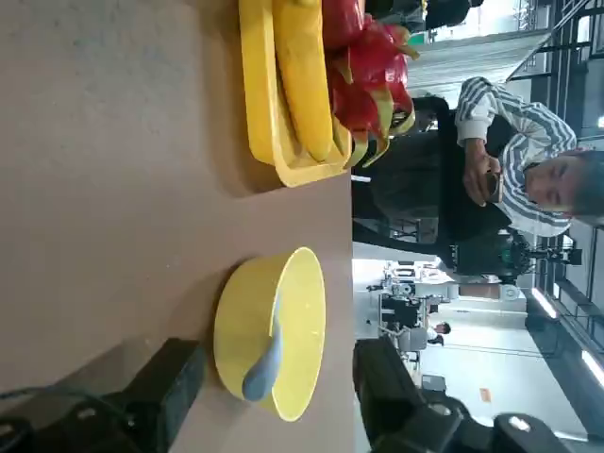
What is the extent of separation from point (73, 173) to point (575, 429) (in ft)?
21.427

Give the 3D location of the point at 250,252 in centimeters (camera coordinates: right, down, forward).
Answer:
(-4.2, 1.7, 28.6)

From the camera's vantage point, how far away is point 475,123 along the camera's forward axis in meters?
1.029

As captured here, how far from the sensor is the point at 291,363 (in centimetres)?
28.8

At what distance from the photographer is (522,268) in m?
1.944

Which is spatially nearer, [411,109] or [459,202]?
[411,109]

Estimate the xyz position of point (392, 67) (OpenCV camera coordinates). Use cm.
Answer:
(8.5, -15.9, 35.5)

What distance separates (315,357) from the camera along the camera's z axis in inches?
11.75

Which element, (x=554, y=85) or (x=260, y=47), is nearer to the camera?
(x=260, y=47)

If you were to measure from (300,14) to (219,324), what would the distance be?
0.711ft

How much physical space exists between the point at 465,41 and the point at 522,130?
535.4 centimetres

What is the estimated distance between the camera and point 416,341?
5.437m

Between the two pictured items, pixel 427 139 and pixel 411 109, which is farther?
pixel 427 139

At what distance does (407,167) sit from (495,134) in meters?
0.277

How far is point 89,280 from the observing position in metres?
0.149

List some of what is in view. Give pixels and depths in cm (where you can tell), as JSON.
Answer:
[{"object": "yellow bowl", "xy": [283, 320]}, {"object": "tray", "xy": [269, 105], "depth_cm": 24.6}]

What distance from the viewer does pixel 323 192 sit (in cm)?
47.7

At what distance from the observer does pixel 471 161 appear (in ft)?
3.382
